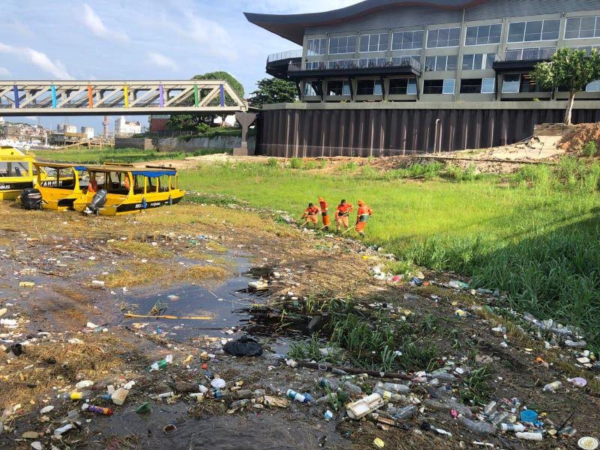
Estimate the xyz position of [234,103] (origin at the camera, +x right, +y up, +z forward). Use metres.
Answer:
(-6.32, 11.73, 46.81)

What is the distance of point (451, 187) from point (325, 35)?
34.0 metres

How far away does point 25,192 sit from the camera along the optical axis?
16375mm

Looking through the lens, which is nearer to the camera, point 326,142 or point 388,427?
point 388,427

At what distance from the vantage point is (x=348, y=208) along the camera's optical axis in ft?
49.9

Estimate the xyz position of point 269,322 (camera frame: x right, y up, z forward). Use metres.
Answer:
(-0.48, -1.54, 7.65)

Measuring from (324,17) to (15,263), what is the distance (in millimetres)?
44736

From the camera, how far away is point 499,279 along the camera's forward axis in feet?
32.9

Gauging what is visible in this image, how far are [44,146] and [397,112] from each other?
60.8m

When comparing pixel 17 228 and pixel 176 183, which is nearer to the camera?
pixel 17 228

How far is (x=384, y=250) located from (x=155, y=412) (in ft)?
29.6

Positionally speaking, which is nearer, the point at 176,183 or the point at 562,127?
the point at 176,183

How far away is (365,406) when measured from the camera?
4.91m

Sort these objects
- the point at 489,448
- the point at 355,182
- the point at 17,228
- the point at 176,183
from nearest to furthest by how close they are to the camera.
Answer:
the point at 489,448, the point at 17,228, the point at 176,183, the point at 355,182

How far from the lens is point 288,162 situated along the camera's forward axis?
35.3 m

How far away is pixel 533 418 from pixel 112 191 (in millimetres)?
15391

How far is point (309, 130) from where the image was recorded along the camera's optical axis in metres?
39.9

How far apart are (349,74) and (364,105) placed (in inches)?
339

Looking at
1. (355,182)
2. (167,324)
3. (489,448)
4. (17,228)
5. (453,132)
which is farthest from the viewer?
(453,132)

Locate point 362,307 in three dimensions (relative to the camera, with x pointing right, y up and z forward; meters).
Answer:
(1.09, -1.44, 8.47)

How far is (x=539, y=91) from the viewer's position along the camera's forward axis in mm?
39844

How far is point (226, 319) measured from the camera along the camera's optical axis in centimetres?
769

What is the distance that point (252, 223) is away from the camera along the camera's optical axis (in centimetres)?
1594
